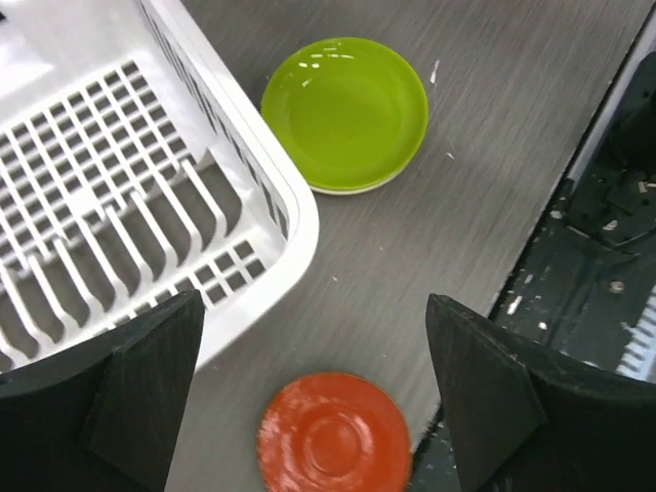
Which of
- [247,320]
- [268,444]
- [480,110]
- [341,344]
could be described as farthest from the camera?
[480,110]

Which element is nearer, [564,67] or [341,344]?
[341,344]

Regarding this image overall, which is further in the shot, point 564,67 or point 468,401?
point 564,67

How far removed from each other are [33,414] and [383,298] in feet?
1.112

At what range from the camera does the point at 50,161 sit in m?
0.406

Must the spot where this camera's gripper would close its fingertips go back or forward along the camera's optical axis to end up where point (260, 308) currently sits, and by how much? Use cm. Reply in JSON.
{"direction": "forward", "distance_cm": 9.1}

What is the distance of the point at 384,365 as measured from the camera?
0.374 m

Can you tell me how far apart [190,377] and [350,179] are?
11.10 inches

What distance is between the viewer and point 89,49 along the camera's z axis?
408 mm

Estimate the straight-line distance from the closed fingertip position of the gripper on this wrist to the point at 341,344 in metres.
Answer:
0.239

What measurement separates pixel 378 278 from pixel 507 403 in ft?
1.002

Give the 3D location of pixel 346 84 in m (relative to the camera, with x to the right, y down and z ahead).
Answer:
(0.018, -0.153, 0.420)

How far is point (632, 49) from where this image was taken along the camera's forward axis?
0.444 metres

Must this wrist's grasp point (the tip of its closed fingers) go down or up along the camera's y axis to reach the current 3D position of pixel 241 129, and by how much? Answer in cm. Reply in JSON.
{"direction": "up", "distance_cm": 8.9}

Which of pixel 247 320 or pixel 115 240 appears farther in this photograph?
pixel 115 240

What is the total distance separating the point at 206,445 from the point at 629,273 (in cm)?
38.9

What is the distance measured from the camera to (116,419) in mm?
86

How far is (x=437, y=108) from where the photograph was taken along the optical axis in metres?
0.428

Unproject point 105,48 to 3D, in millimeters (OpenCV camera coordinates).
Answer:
(-213, -188, 416)

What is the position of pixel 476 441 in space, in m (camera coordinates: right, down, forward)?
(0.035, 0.046, 0.104)

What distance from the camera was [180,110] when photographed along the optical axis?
0.414 m

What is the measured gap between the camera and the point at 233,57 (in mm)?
445

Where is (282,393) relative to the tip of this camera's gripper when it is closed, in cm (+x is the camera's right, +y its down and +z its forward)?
(-3.1, 9.9, 20.4)

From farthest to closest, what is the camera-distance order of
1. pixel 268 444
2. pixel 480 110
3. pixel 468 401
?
pixel 480 110 → pixel 268 444 → pixel 468 401

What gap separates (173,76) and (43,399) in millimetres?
414

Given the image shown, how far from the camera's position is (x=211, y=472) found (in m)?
0.357
